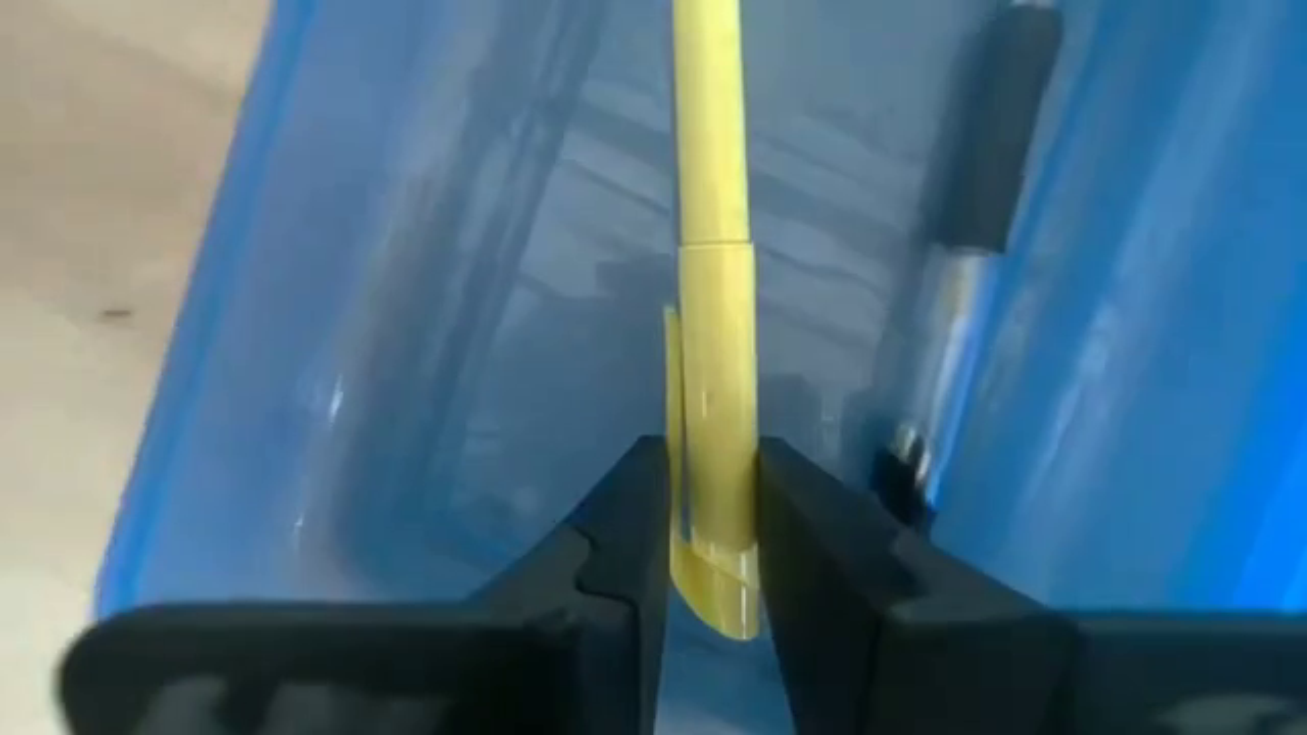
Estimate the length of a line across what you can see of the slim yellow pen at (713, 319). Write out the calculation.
Physical span ≈ 1.5 cm
Endpoints: (666, 321), (756, 319)
Span in pixels = √((756 - 666)² + (321 - 319)²) = 90 px
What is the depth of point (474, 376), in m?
0.118
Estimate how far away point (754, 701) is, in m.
0.119
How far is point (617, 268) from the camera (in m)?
0.116
